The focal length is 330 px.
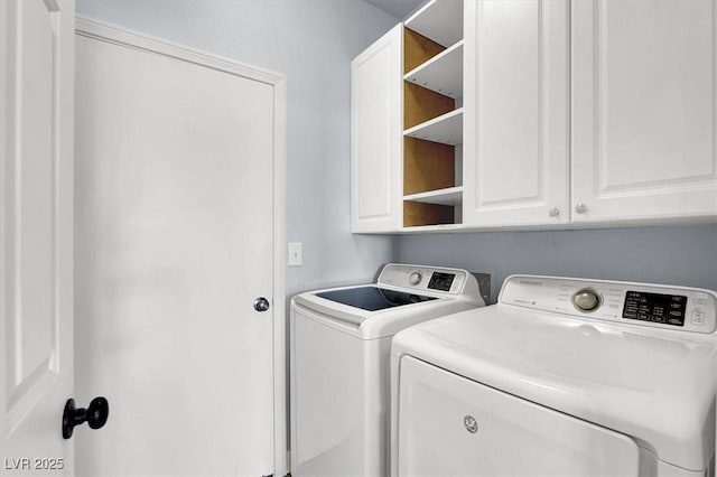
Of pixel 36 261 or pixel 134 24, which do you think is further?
pixel 134 24

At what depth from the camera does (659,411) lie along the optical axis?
0.61 meters

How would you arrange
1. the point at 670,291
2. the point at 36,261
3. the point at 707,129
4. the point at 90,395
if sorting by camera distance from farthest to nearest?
the point at 90,395 > the point at 670,291 > the point at 707,129 > the point at 36,261

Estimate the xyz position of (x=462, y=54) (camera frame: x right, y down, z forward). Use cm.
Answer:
(47, -83, 148)

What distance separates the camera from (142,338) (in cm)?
143

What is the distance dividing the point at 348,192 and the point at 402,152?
467 millimetres

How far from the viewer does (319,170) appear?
75.2 inches

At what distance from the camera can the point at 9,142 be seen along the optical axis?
452mm

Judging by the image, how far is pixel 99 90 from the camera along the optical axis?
1318 millimetres

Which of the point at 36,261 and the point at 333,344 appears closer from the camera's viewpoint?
the point at 36,261

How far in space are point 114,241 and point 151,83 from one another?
27.5 inches

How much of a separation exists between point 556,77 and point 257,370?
5.93ft

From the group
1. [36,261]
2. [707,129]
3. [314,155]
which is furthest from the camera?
[314,155]

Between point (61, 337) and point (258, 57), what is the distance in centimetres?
155

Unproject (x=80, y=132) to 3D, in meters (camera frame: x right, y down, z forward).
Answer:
(-1.08, -0.41, 1.28)

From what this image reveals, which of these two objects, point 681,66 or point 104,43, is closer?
point 681,66

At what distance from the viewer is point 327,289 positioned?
190cm

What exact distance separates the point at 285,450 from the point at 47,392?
1.48m

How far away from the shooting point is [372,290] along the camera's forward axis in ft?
6.18

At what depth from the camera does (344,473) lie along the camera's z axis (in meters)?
1.30

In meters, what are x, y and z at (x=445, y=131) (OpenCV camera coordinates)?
(0.44, -0.54, 1.67)

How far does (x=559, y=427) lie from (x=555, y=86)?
3.28 ft

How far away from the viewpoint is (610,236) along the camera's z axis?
1.31 meters
